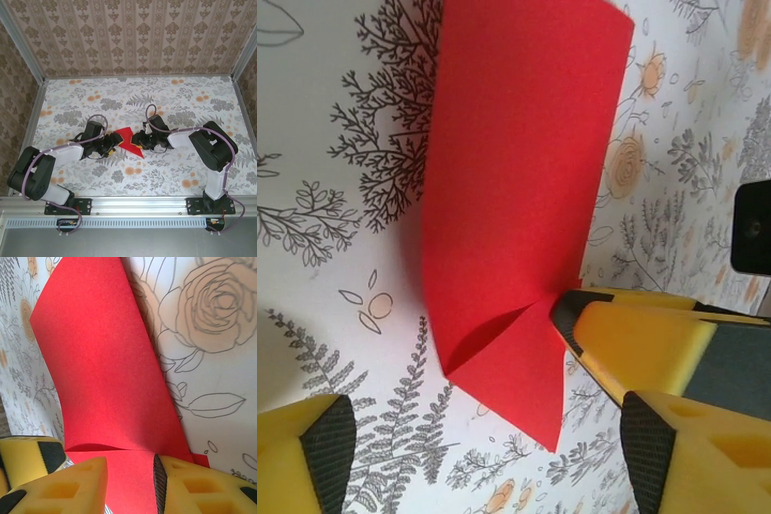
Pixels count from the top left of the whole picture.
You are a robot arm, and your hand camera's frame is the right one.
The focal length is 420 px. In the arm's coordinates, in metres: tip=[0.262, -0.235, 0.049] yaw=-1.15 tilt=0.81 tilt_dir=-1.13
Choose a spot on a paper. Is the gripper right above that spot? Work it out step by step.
Paper: at (518, 181)
Going straight down, the gripper lands at: (393, 345)
Offset right in the image ≈ 0.043 m
Offset up in the image ≈ 0.040 m
Image right, in the arm's axes = (cos(yaw), sin(yaw)) = (cos(-1.15), sin(-1.15)) = (0.408, -0.913)
Image up, in the arm's axes = (-sin(yaw), cos(yaw)) = (0.913, 0.408)
Move = offset right × image right + offset up × image up = 0.043 × (0.408, -0.913) + 0.040 × (0.913, 0.408) = (0.054, -0.023) m
Target = tip + move = (0.262, -0.235) + (0.054, -0.023) = (0.316, -0.258) m
Length of the move = √(0.054² + (-0.023)²) = 0.059 m
Lined up (within 0.02 m)? 0.059 ≥ 0.02, so no
